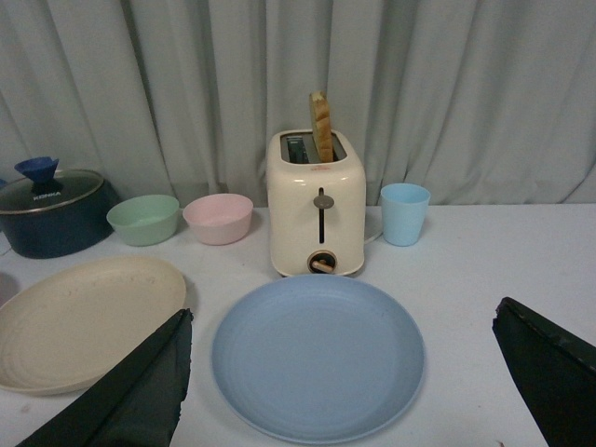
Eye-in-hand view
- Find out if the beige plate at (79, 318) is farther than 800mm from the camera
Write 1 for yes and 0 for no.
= 0
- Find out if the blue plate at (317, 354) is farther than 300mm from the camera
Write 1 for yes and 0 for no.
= 1
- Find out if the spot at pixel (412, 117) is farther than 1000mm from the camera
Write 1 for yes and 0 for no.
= 0
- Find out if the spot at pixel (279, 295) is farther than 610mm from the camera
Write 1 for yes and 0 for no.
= 0
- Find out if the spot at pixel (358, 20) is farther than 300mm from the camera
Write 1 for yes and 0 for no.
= 1
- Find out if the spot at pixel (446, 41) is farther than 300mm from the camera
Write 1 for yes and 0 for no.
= 1
